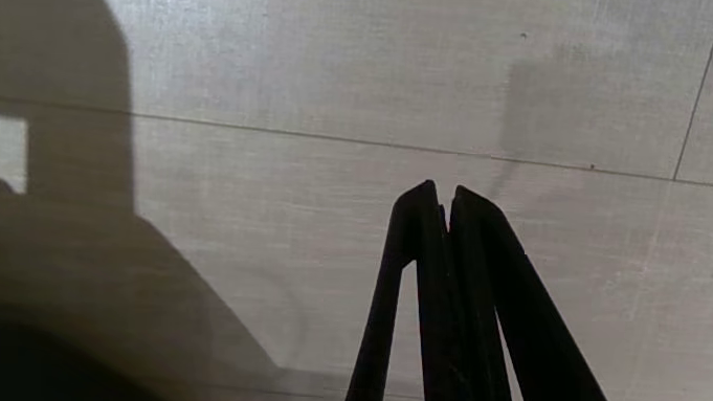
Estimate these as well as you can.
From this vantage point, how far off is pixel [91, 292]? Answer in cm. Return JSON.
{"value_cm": 48.4}
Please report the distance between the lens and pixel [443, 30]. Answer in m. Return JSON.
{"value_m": 0.416}
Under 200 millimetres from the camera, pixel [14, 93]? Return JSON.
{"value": false}
